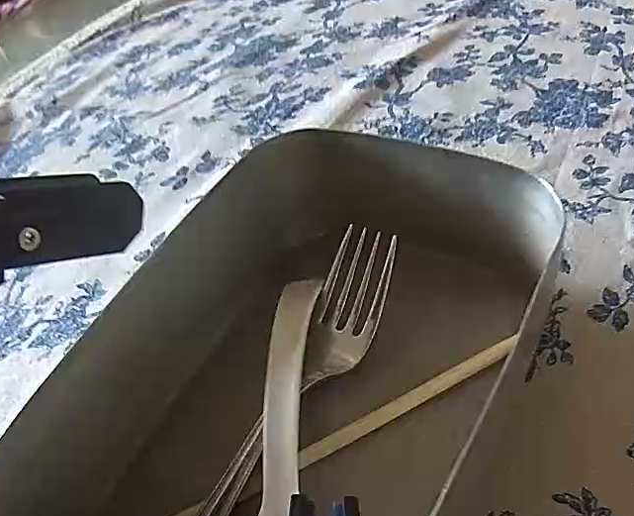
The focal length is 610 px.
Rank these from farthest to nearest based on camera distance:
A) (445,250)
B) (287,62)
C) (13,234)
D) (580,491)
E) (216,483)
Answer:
(287,62) > (445,250) > (216,483) > (580,491) > (13,234)

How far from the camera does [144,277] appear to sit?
0.651 feet

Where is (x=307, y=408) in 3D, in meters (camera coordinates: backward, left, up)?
(-0.209, 0.003, -0.052)

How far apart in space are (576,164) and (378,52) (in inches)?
6.86

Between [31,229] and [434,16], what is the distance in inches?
15.69

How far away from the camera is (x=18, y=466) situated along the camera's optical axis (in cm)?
16.2

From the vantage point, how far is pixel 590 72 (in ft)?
1.163

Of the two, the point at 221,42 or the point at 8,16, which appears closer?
the point at 221,42

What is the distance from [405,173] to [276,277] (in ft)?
0.227

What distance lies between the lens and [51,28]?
63.6cm

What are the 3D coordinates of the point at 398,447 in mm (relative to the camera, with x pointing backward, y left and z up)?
(-193, -27, -62)

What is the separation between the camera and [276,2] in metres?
0.519

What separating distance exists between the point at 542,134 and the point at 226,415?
221 mm

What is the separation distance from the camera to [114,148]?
1.236 feet

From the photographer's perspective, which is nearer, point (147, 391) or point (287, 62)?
point (147, 391)

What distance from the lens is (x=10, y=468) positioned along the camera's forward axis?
0.158 metres

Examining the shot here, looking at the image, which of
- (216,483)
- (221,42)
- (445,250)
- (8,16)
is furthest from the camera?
(8,16)

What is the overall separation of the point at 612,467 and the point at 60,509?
18.4 centimetres

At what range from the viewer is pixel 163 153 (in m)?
0.357

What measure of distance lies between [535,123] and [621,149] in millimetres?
50

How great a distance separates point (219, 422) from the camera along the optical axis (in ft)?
0.697

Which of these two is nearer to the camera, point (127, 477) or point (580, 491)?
point (580, 491)

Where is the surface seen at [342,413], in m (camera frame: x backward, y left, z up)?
(-0.206, -0.009, -0.053)
